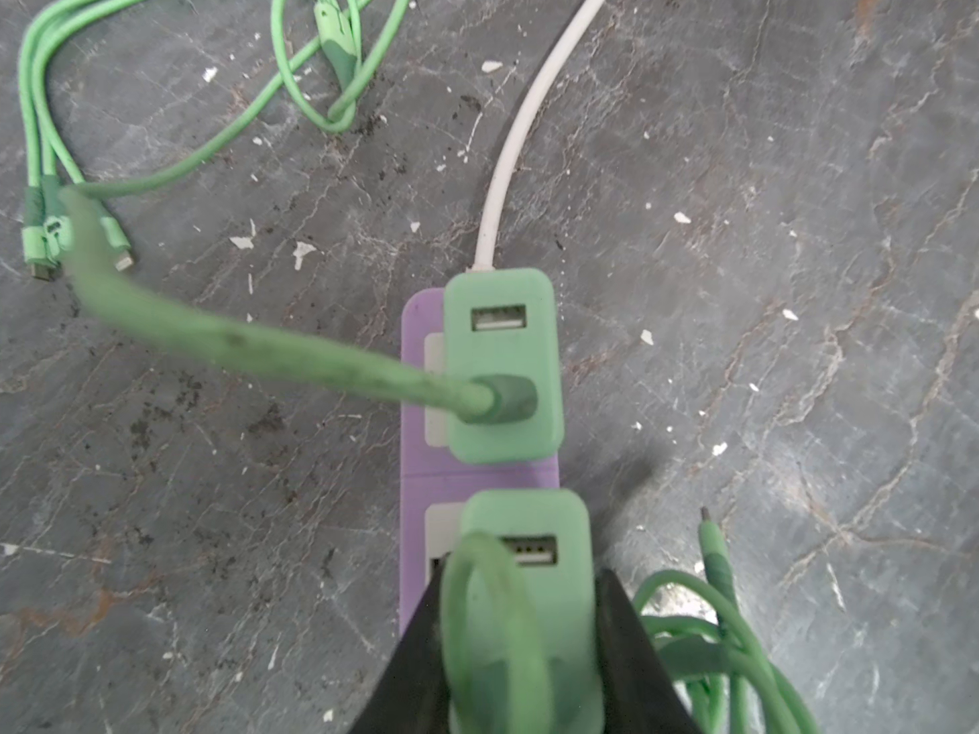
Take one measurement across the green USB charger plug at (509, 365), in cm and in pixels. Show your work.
Real size ≈ 2.4 cm
Edge pixels: (446, 369), (559, 362)
Size in pixels = √((559 − 446)² + (369 − 362)²) = 113 px
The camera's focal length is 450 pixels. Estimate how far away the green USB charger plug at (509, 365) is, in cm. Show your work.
Distance from the camera = focal length × real size / size in pixels = 450 × 2.4 / 113 = 9.6 cm
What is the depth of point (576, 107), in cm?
19.8
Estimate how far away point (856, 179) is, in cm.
19.4
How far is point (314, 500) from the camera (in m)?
0.17
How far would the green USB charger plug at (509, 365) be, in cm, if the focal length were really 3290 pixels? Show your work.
Distance from the camera = focal length × real size / size in pixels = 3290 × 2.4 / 113 = 69.9 cm
